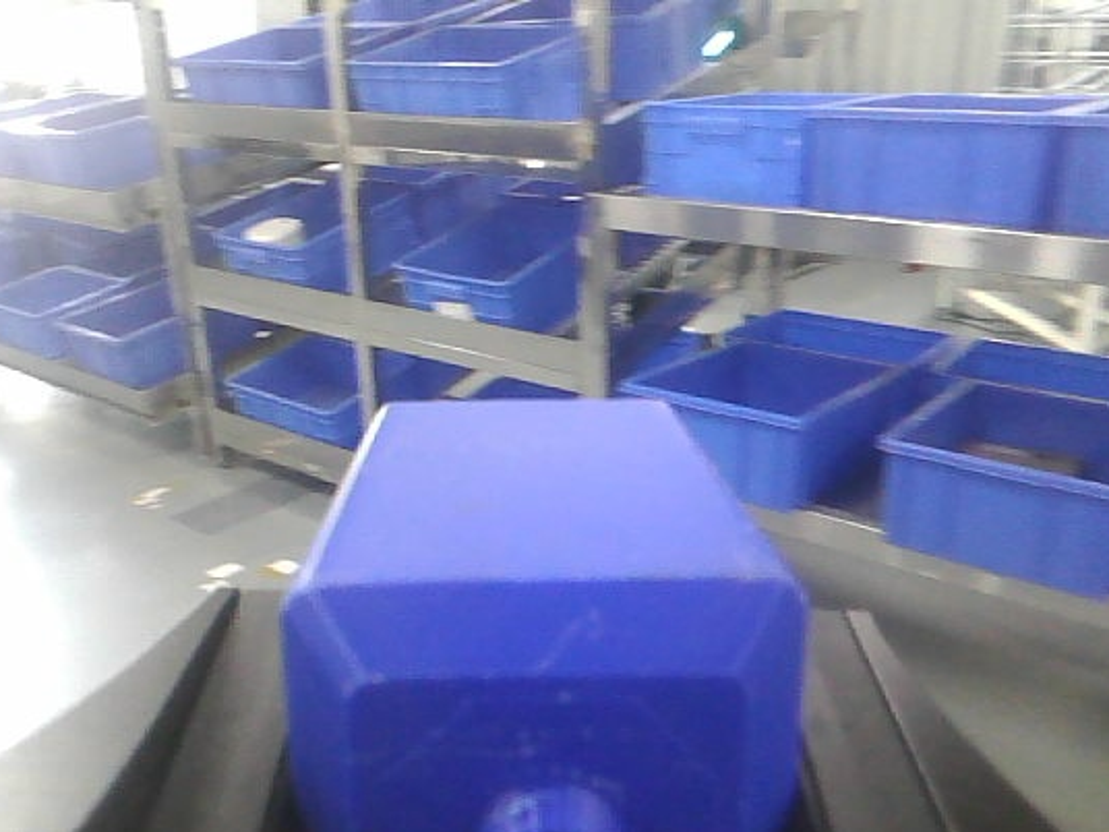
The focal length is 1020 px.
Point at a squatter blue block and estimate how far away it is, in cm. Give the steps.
Pixel: (545, 630)
Endpoints: (290, 696), (799, 696)
Size in the image = 799 - 290 = 509 px
Physical size ≈ 4.2 cm
Depth = focal length * physical size / size in the image = 1020 * 4.2 / 509 = 8.4 cm
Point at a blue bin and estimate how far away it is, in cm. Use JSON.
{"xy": [1056, 528], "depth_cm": 143.8}
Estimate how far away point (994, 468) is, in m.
1.456
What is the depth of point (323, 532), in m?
0.106
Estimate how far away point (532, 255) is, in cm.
248.2
